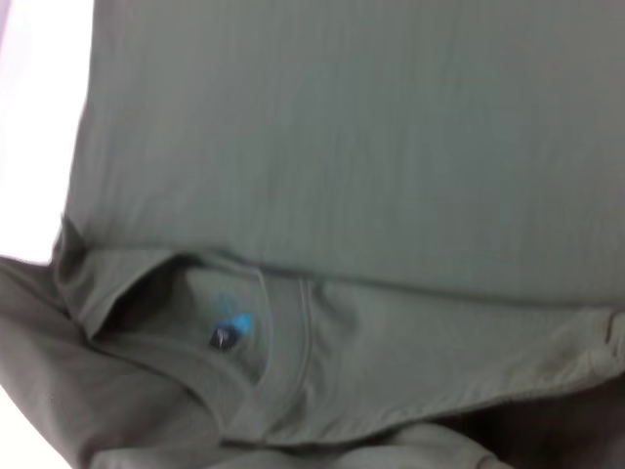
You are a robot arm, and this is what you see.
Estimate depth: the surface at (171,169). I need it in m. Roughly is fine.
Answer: 0.46
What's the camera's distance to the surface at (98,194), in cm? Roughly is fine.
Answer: 54
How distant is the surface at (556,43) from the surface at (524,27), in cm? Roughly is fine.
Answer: 2
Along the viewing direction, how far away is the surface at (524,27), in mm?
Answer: 276
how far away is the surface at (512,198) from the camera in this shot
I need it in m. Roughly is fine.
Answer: 0.26
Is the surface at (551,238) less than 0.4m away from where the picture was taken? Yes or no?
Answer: Yes.
